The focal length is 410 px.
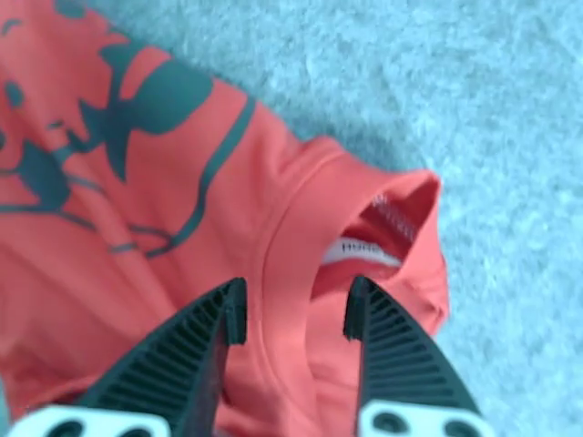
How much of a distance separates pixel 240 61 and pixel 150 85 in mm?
35

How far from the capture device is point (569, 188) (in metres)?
0.155

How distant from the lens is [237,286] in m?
0.120

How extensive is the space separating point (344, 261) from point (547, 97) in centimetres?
9.9

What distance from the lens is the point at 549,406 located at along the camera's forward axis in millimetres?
161

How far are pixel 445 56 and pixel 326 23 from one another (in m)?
0.046

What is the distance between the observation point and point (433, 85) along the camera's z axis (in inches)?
6.08

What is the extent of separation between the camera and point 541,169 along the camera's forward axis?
155 mm

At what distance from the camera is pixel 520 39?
0.501 feet

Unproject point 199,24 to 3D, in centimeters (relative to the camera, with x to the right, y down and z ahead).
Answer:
(-3.3, -7.1, 15.6)

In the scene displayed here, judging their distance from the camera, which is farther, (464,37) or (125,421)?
(464,37)

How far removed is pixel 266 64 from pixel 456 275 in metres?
0.108

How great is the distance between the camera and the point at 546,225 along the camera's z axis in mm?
157

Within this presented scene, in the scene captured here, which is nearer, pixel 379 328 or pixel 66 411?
pixel 66 411

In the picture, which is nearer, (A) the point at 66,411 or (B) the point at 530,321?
(A) the point at 66,411

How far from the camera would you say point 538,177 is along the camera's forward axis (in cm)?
15.5

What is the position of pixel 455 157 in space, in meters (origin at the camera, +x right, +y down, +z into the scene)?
(0.063, -0.021, 0.156)
